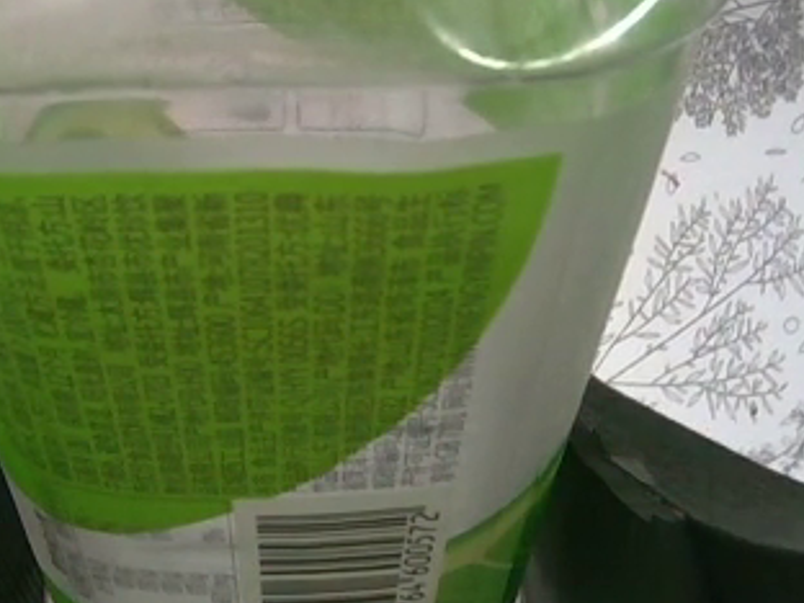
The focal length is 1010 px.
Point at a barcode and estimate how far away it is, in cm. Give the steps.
Pixel: (344, 581)
Edge pixels: (246, 579), (436, 579)
Apparent size = 436 - 246 = 190 px
Physical size ≈ 1.8 cm
Distance = focal length × physical size / apparent size = 1010 × 1.8 / 190 = 9.6 cm
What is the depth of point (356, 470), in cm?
8.0
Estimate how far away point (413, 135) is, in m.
0.06
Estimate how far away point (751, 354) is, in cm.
36.7
